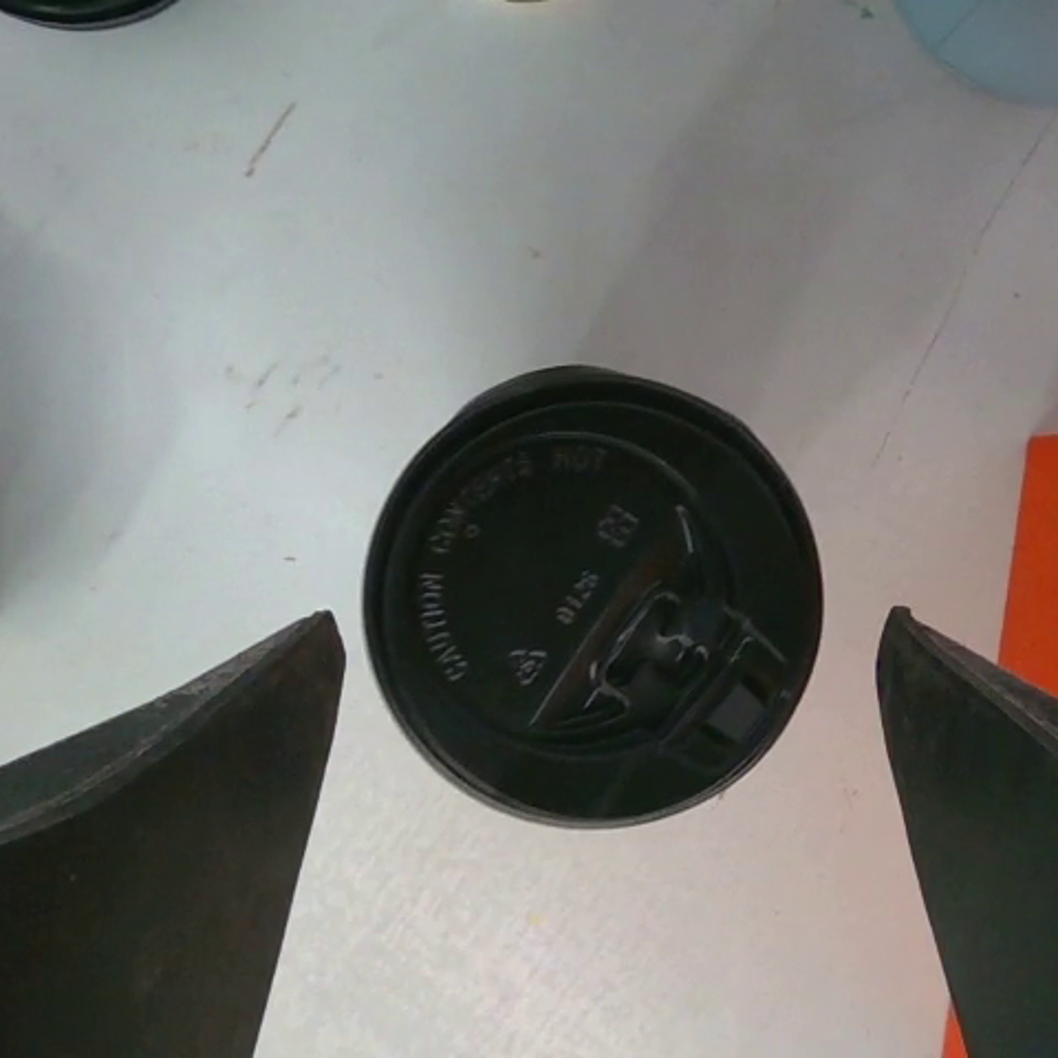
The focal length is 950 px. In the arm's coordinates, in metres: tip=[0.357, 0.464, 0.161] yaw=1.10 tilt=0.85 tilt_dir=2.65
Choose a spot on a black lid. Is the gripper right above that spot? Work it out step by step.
Black lid: pixel (591, 605)
Where the gripper would land: (603, 613)
Error right in the picture ≈ -0.003 m
Error up in the picture ≈ 0.001 m
Picture right, in the arm's axes = (cos(yaw), sin(yaw)) = (cos(1.10), sin(1.10)) = (0.454, 0.891)
Picture up, in the arm's axes = (-sin(yaw), cos(yaw)) = (-0.891, 0.454)
Move = error right × picture right + error up × picture up = -0.003 × (0.454, 0.891) + 0.001 × (-0.891, 0.454) = (-0.002, -0.002) m
New position = tip + move = (0.357, 0.464) + (-0.002, -0.002) = (0.355, 0.462) m
Distance to move = √((-0.002)² + (-0.002)²) = 0.003 m
Lined up (within 0.02 m)? 0.003 < 0.02, so yes
